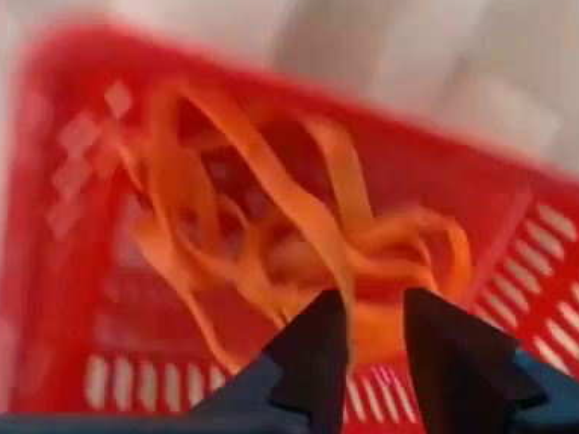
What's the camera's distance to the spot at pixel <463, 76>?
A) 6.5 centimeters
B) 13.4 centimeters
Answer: B) 13.4 centimeters
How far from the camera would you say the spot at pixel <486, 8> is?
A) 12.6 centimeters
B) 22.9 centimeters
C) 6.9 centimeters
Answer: A) 12.6 centimeters
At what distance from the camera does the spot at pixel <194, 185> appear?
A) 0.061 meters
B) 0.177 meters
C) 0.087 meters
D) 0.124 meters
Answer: D) 0.124 meters
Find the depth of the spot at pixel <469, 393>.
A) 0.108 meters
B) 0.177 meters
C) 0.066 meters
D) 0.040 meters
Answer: C) 0.066 meters
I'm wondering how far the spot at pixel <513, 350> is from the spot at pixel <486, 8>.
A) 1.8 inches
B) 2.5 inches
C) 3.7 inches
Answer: C) 3.7 inches
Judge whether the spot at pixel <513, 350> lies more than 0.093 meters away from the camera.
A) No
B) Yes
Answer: A) No
